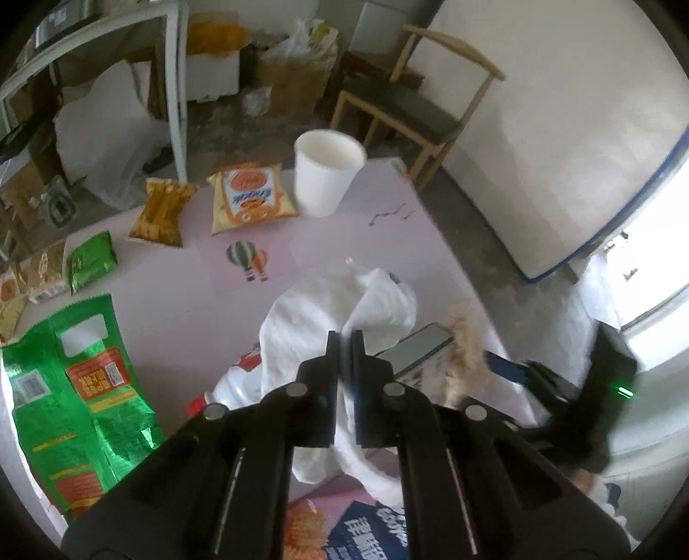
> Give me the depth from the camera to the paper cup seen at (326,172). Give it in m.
Somewhere near 0.252 m.
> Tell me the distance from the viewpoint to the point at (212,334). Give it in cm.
It's about 21.5 cm away.
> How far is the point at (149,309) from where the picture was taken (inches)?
8.0 in from the camera.
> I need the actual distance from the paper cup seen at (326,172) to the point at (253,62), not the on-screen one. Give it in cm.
About 158.5 cm apart.
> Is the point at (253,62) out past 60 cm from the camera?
yes
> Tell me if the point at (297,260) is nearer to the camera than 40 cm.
yes
